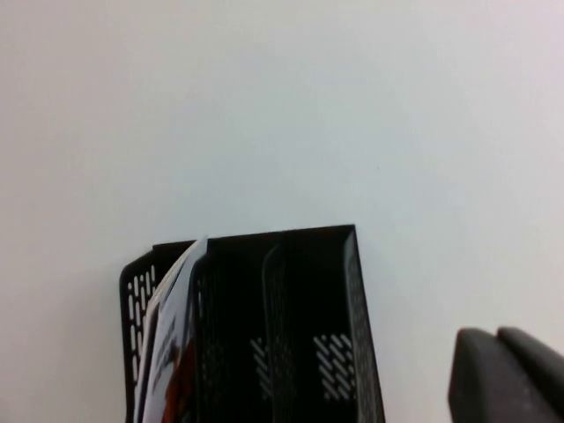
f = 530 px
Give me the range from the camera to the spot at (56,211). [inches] Approximately 27.3 inches
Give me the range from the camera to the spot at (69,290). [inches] Approximately 27.8 inches
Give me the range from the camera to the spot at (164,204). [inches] Approximately 26.2 inches
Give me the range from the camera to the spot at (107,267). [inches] Approximately 27.2 inches
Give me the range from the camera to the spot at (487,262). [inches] Approximately 23.4 inches
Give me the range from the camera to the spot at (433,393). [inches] Approximately 24.6 inches
